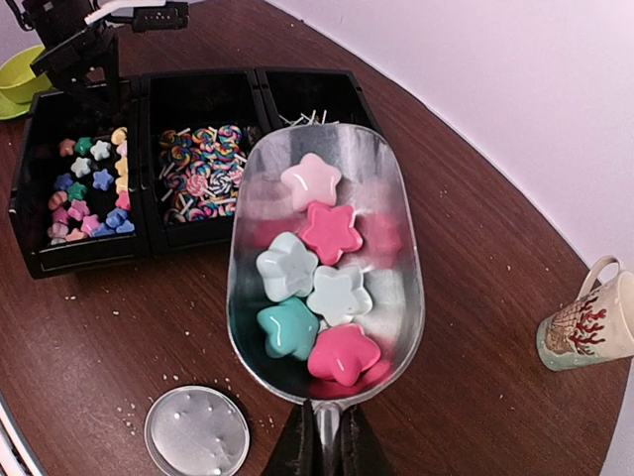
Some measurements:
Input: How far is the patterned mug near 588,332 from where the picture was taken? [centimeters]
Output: About 27.4 centimeters from the camera.
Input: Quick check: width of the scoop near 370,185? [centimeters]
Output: 5.8 centimeters wide.
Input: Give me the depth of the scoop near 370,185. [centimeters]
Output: Approximately 11.9 centimeters.
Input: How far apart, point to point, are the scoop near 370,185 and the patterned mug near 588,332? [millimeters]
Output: They're about 337 millimeters apart.
